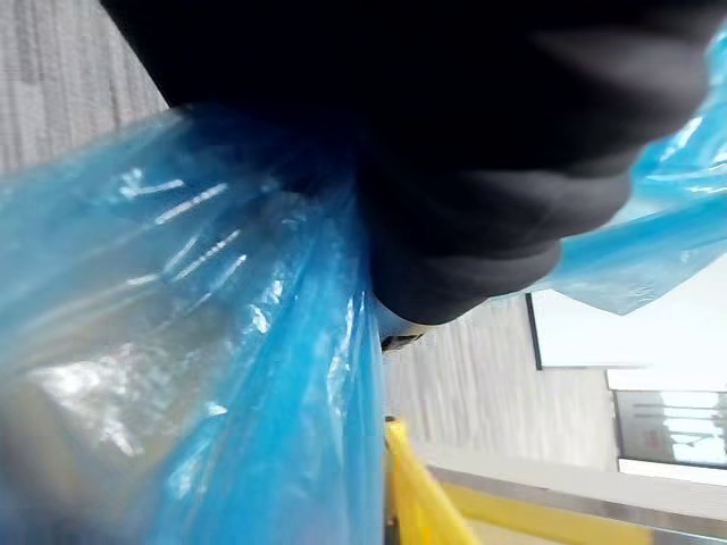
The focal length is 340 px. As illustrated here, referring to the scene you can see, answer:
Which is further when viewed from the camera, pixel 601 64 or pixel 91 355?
pixel 91 355

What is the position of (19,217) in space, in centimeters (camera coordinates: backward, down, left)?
(-11.1, -2.1, 11.5)

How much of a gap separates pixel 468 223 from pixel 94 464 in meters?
0.114

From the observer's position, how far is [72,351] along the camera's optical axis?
96 millimetres

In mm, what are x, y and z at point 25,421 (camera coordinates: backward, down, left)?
(-90, 37, 92)

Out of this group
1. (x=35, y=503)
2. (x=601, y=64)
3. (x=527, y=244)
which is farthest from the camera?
(x=35, y=503)

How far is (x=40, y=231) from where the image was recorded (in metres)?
0.106

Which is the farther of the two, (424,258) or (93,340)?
(93,340)

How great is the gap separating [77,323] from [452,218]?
0.355 feet

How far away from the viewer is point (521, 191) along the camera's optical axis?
0.053m

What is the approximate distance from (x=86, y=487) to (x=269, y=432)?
0.158 feet

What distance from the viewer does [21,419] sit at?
9.0cm

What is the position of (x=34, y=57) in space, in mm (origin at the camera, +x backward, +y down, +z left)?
(-512, -344, 515)

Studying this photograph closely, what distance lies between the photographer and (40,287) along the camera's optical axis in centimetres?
10.0

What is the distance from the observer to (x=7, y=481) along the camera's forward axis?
89 millimetres

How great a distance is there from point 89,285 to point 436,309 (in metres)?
0.100

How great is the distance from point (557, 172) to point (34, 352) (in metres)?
0.133

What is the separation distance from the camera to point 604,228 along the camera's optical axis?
13.1 cm

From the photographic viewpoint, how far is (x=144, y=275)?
10.2 cm

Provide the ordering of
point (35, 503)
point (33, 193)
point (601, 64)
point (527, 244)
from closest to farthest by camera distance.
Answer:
point (601, 64) → point (527, 244) → point (35, 503) → point (33, 193)

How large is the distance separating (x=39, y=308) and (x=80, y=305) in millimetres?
11

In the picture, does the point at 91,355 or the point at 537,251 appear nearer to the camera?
the point at 537,251

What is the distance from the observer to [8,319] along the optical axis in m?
0.098
